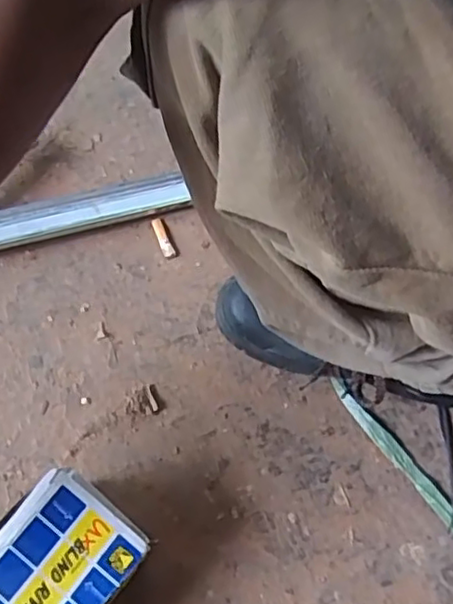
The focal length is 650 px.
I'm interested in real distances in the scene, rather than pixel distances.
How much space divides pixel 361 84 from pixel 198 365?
38.5 cm

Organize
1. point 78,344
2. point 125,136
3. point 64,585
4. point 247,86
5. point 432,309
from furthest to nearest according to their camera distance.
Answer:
point 125,136, point 78,344, point 64,585, point 432,309, point 247,86

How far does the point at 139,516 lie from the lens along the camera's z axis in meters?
0.531

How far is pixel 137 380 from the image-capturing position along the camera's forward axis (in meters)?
0.585

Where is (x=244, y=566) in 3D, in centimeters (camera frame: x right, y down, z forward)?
(1.2, 21.4, 52.6)

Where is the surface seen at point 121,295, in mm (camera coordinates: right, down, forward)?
(-105, -6, 624)

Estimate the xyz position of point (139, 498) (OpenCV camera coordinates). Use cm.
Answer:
(-7.5, 16.5, 53.7)

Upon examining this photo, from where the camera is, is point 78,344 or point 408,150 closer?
point 408,150

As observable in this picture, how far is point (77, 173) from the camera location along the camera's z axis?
66.9 cm

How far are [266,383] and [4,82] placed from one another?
0.412 m

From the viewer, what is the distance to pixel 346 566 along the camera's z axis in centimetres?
53.6

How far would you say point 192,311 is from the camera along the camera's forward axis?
62.8cm

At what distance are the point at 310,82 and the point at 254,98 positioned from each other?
2.3 cm

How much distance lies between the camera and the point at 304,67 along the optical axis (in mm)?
250

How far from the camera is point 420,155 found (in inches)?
10.60

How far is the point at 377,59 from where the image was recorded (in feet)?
0.821

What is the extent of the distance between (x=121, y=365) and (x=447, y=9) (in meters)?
0.420

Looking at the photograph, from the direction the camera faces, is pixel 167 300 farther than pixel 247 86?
Yes

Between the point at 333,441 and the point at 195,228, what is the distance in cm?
24.7

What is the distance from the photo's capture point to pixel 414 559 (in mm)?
545

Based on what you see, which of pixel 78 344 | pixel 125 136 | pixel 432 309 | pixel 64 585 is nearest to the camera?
pixel 432 309

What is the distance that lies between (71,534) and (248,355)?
23.9 cm

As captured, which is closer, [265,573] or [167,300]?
[265,573]
